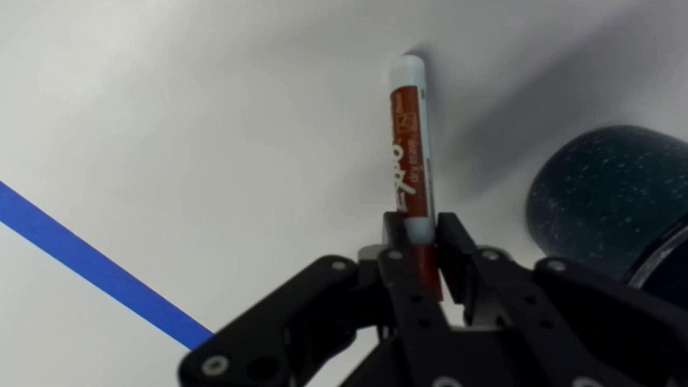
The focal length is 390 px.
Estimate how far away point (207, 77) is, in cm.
20.2
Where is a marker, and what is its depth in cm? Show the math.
Pixel: (414, 203)
Opposite edges: (394, 179), (431, 176)
Apparent span = sqrt((431 - 394)**2 + (179 - 176)**2) = 37 px
Actual span ~ 1.6 cm
Distance from the camera = focal length * actual span / apparent span = 390 * 1.6 / 37 = 16.9 cm
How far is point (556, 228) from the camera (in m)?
0.212
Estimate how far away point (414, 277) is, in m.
0.112
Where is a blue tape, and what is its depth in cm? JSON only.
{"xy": [32, 223], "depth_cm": 23.2}
